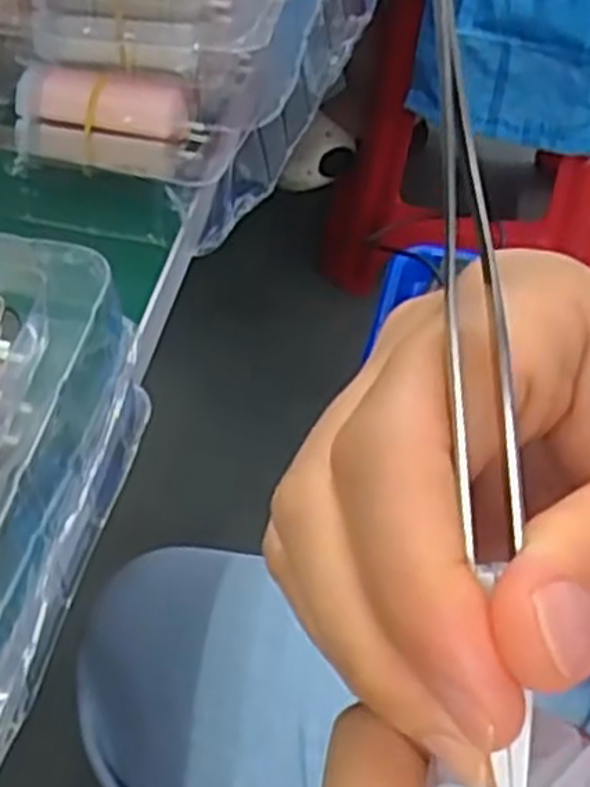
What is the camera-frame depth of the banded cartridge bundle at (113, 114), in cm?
34.5
